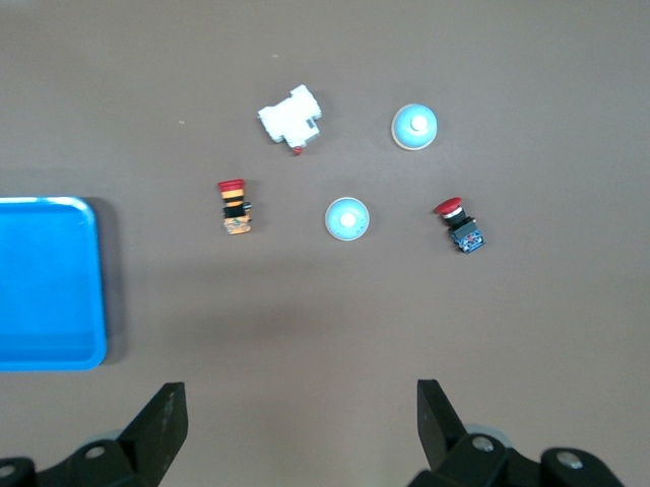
How long would a straight line from the surface at [375, 342] to the surface at [352, 64] be? Use centimeters.
41.6 cm
How long would a straight line from the surface at [179, 135] to the blue tray seen at [46, 285] be? Use centimeters.
31.5 cm
How long would a straight line from the surface at [53, 113] to the surface at [226, 235] be? Use centimeters.
31.4 cm
How long would a straight line from the surface at [610, 144] to the surface at [596, 276] be? Use centimeters.
19.6 cm
Work out how far the blue tray seen at [46, 285] is from the camera's viewpoint. Use centimeters.
60.6 cm
How far does the camera sit from the surface at [226, 235]? Use centimeters.
59.5 cm
For this image, determine the depth of the surface at [53, 113]. Use centimeters.
57.7 cm
How far does the camera sit from the surface at [596, 276]? Use centimeters.
59.1 cm
